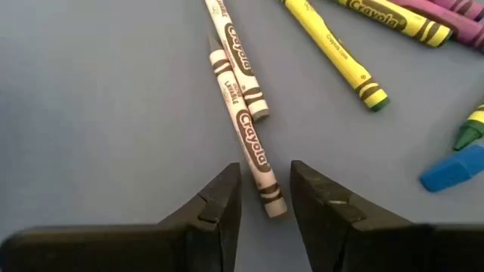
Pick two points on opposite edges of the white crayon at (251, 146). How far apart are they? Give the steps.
True size ≈ 8.6 cm
Endpoints: (210, 40), (279, 215)
Size in the image = √((279 - 210)² + (215 - 40)²) = 188 px
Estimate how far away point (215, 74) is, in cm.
11.8
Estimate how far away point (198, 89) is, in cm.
11.7
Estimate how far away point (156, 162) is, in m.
0.11
